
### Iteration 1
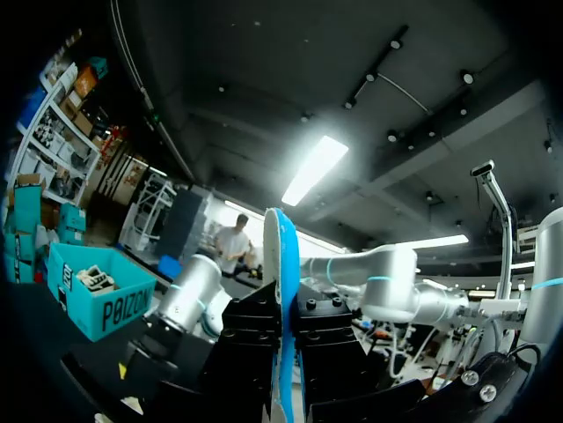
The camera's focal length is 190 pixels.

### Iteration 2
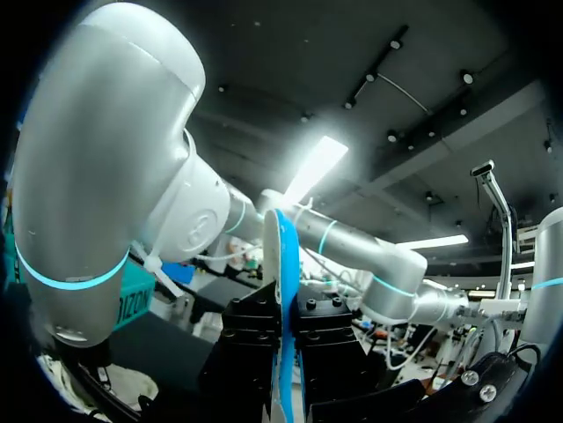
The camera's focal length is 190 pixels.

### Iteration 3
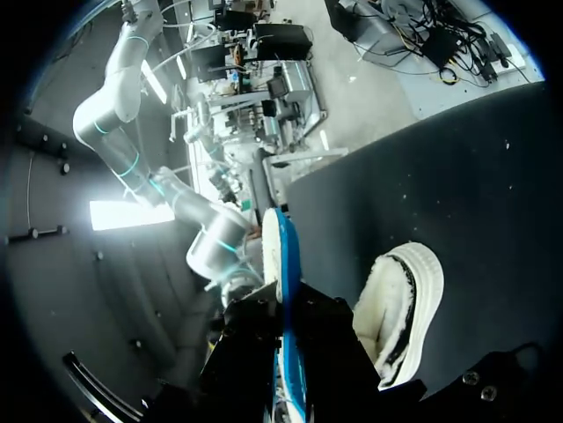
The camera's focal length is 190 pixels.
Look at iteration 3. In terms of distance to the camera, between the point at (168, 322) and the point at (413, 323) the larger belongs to the point at (168, 322).
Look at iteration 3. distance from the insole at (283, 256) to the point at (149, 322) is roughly 3.79 meters
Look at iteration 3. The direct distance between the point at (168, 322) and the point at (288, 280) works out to 4.37 meters.
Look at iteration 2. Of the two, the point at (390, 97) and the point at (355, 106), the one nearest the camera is the point at (390, 97).
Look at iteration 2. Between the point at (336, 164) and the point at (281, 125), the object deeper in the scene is the point at (336, 164).
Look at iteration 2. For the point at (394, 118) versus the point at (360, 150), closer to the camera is the point at (394, 118).
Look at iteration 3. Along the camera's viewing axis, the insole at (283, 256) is 0.10 meters out.
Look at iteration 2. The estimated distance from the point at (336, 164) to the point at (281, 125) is 1.18 meters.
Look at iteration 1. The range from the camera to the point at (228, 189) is 5.41 meters.
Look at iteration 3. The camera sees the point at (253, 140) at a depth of 4.18 meters.
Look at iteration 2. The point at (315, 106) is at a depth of 2.19 meters.
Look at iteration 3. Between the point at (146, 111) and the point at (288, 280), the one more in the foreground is the point at (288, 280).
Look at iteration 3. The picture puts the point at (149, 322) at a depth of 2.24 meters.
